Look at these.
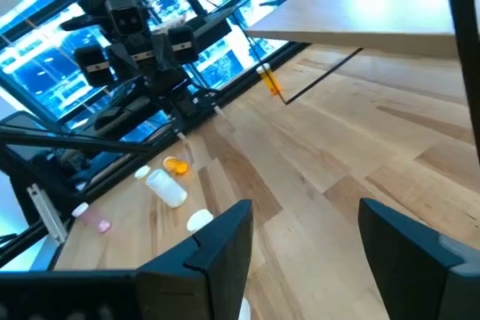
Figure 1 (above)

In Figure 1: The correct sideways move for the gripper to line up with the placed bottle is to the left.
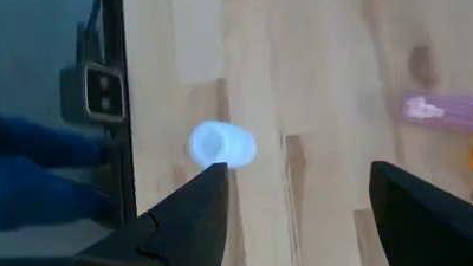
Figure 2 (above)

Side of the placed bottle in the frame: right.
